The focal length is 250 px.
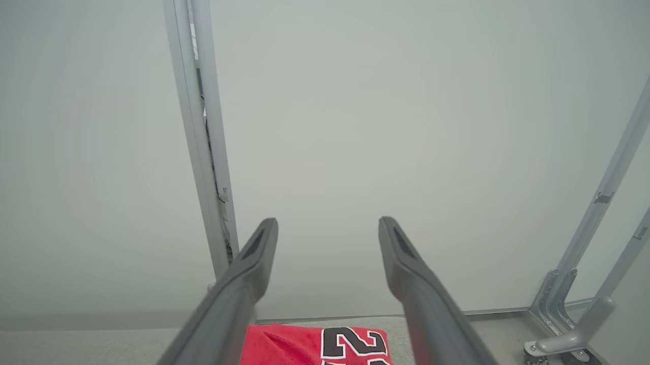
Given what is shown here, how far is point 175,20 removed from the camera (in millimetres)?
445

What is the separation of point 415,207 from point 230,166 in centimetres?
46.9

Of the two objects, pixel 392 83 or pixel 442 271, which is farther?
pixel 442 271

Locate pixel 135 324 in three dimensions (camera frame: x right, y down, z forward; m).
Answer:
(-0.543, 0.414, 0.703)

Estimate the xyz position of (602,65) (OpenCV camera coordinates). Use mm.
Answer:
(634, -264, 534)

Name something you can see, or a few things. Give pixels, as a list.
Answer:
- garment [315, 344]

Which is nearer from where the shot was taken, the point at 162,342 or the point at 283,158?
the point at 162,342

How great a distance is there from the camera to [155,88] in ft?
1.59

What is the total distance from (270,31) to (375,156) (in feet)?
1.11

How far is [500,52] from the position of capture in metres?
0.51

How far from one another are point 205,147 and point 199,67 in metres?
0.16

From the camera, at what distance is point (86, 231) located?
57.8 centimetres

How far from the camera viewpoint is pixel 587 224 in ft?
2.35

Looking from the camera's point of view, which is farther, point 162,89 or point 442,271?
point 442,271

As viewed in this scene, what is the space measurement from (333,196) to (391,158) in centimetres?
16.5

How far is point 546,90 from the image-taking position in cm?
55.1

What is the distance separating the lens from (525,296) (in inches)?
32.82

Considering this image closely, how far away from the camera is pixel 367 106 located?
0.54 m
